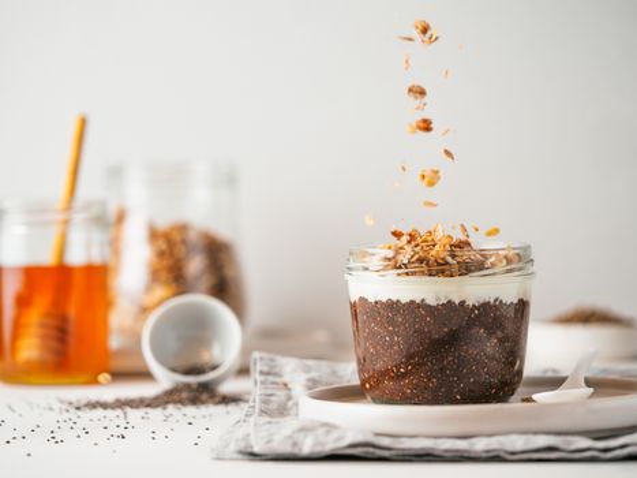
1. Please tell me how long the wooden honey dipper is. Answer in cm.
16.1 centimetres
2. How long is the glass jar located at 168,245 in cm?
15.1 centimetres
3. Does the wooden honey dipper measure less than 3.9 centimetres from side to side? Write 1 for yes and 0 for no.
1
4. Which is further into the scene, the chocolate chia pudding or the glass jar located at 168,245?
The glass jar
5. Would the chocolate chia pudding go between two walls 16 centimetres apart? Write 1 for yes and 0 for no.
1
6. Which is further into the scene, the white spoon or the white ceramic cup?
The white ceramic cup
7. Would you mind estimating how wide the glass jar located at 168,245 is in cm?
9.2 centimetres
